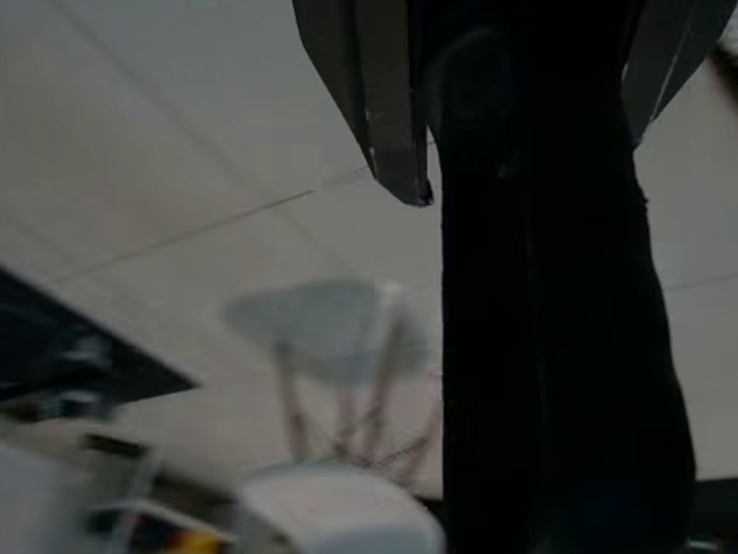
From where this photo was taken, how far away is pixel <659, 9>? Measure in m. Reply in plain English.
Pixel <659, 9> sits 0.065 meters from the camera.
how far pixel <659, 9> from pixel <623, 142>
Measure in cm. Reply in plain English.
The segment joining pixel <659, 9> and pixel <623, 142> has a length of 1.7 centimeters.
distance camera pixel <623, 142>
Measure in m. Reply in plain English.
The depth of pixel <623, 142> is 0.060 meters.
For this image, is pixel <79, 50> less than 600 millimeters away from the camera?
No
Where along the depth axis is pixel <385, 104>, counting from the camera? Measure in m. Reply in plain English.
The estimated depth of pixel <385, 104> from the camera is 0.073 meters.
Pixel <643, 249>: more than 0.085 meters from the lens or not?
No
